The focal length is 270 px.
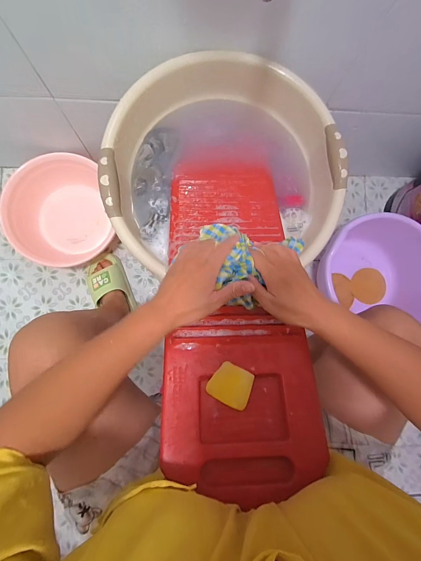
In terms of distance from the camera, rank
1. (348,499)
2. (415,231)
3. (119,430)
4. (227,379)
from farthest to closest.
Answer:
(415,231) > (119,430) > (227,379) > (348,499)

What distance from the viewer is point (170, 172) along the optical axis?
520 millimetres

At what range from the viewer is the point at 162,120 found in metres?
0.531

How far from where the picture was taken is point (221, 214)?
1.561ft

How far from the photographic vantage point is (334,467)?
30.3 centimetres

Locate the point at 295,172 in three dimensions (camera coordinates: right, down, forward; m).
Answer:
(0.171, -0.216, 0.537)

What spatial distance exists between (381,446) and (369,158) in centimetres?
100.2

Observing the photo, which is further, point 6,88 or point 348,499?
point 6,88

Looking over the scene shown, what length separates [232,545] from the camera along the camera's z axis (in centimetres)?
21.0

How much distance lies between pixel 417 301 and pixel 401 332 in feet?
1.720

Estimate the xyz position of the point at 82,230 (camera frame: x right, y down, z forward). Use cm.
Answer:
(-41.5, -16.2, 86.8)

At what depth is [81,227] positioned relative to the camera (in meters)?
0.864

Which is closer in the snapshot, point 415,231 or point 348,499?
point 348,499

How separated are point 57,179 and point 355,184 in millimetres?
990

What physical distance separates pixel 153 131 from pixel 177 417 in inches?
20.04

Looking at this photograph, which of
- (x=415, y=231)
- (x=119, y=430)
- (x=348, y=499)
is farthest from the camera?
(x=415, y=231)

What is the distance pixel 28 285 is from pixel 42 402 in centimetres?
69.9

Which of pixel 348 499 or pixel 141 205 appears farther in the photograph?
pixel 141 205

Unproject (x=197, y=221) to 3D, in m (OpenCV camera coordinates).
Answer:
(-0.023, -0.102, 0.466)

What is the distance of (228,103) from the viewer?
1.790 ft

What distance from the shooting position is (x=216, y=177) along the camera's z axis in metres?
0.526

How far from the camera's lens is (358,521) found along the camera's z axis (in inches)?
8.48

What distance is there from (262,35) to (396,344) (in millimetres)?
546
